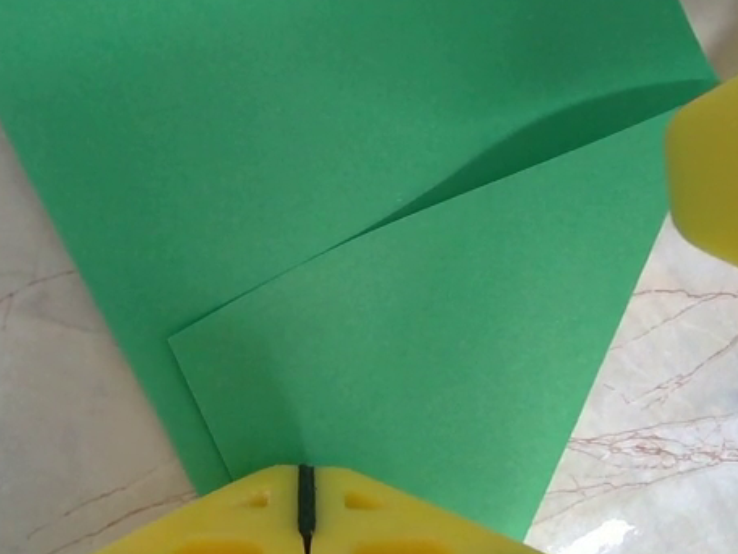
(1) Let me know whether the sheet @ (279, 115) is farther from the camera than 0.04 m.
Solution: Yes
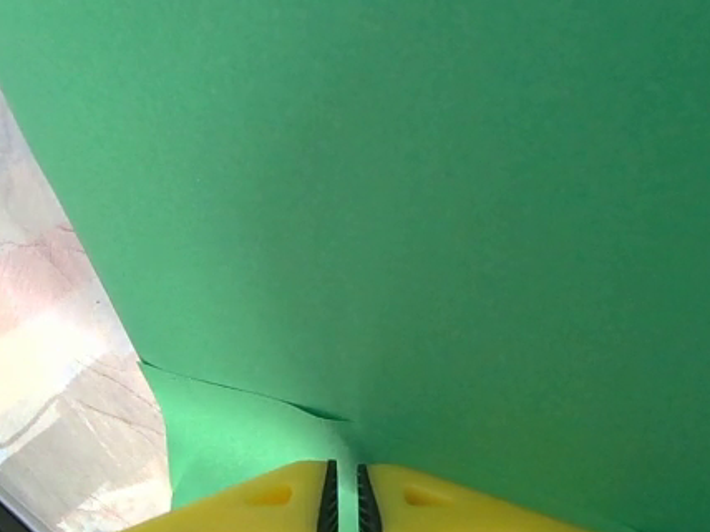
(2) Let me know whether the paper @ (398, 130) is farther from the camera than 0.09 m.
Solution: No
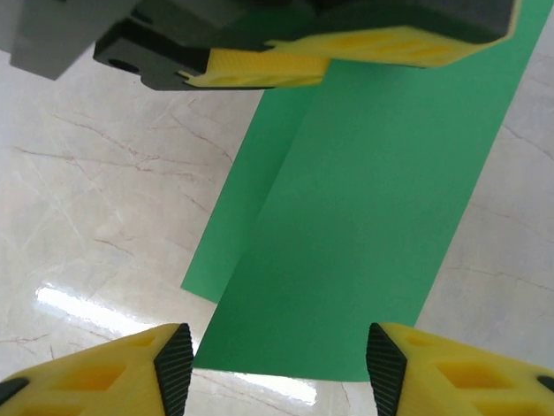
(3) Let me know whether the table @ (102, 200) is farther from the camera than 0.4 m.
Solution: No
